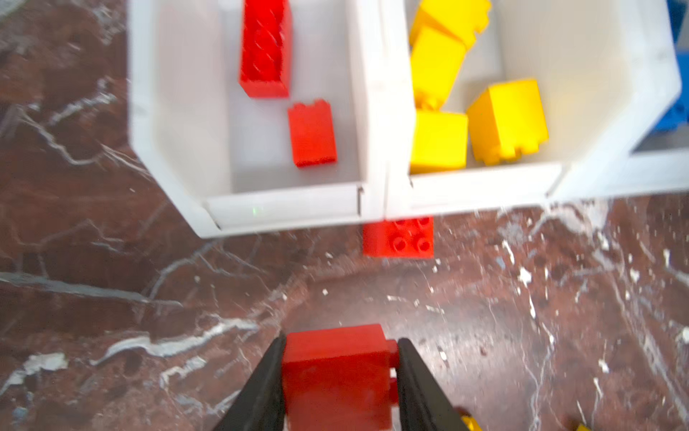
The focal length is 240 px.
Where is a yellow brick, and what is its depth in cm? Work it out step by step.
Pixel: (508, 129)
Edge pixels: (498, 84), (514, 159)
Apparent span = sqrt((514 - 498)**2 + (159 - 84)**2) = 77 px
Physical span ~ 4.7 cm
Distance = focal length * physical span / apparent span = 240 * 4.7 / 77 = 14.6 cm
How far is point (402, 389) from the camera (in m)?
0.085
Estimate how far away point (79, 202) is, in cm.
19.1
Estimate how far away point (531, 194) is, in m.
0.153
